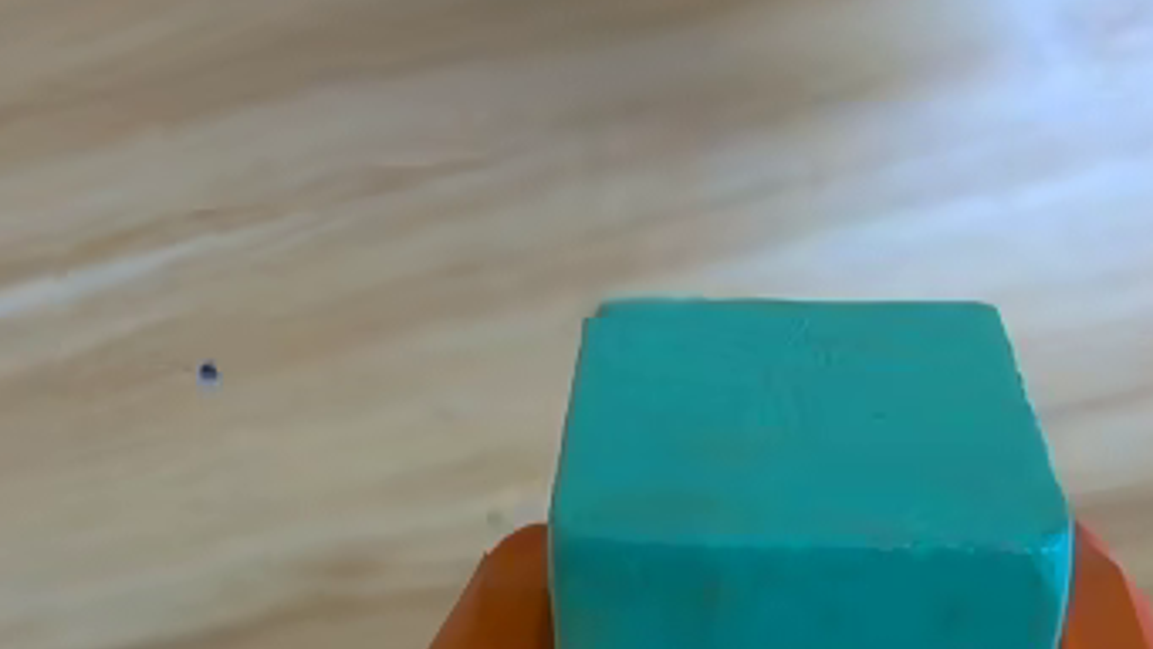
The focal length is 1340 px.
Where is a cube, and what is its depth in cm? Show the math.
Pixel: (803, 586)
Edges: (552, 594), (1066, 594)
Span in the image = 1066 - 552 = 514 px
Actual span ≈ 4.2 cm
Distance = focal length × actual span / span in the image = 1340 × 4.2 / 514 = 10.9 cm
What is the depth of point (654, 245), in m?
0.222
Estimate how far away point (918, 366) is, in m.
0.124
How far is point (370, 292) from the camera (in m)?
0.229
